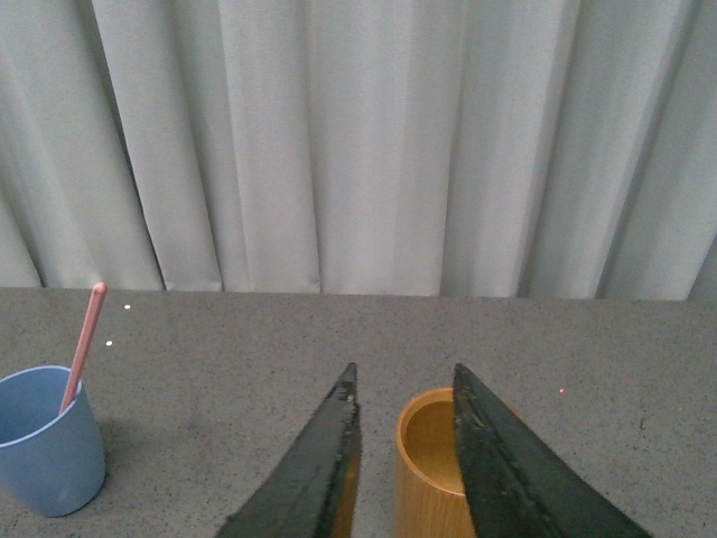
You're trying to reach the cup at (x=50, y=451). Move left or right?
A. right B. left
B
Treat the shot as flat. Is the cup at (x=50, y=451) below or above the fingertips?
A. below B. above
A
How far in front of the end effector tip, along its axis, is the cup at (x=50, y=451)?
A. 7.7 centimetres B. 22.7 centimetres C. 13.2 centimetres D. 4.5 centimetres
C
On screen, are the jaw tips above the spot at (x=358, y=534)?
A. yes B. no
A
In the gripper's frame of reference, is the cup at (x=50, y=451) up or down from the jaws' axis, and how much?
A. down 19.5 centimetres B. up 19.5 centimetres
A
